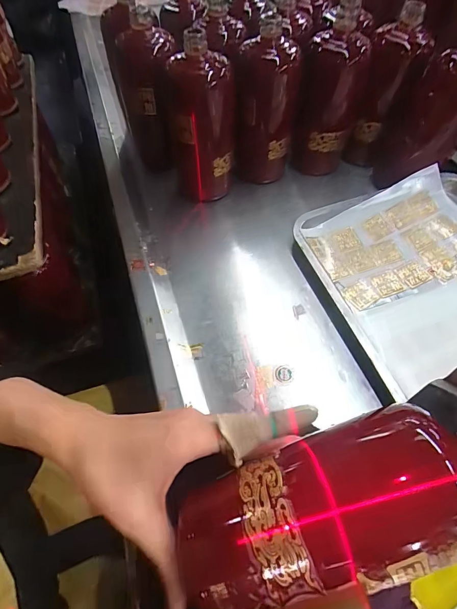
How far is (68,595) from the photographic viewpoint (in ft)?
0.94

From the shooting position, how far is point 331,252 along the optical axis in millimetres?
438

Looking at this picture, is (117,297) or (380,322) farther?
(117,297)

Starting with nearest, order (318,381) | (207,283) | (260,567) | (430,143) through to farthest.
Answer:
(260,567) < (318,381) < (207,283) < (430,143)

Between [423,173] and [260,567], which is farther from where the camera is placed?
[423,173]

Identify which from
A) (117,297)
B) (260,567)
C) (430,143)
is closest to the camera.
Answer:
(260,567)

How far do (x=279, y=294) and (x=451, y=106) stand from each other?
0.33 m

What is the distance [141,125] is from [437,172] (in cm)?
41.9

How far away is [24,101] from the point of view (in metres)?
0.66

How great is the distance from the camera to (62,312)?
0.59 metres

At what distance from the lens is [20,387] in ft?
0.90

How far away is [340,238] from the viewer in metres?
0.45

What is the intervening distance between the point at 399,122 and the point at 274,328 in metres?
0.37

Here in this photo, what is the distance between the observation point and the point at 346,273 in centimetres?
42.8

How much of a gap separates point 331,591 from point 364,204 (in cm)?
42.2

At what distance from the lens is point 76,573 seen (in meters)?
0.30

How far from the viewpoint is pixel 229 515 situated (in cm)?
21.0

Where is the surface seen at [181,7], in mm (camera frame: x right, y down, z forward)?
(-75, -475, 568)

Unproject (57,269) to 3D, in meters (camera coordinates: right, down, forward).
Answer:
(-0.295, -0.060, 0.613)

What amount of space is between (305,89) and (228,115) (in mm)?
112

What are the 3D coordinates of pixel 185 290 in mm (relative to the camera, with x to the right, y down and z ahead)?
(-51, -17, 424)

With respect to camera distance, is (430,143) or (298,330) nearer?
(298,330)

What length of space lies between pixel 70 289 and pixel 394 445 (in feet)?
1.82
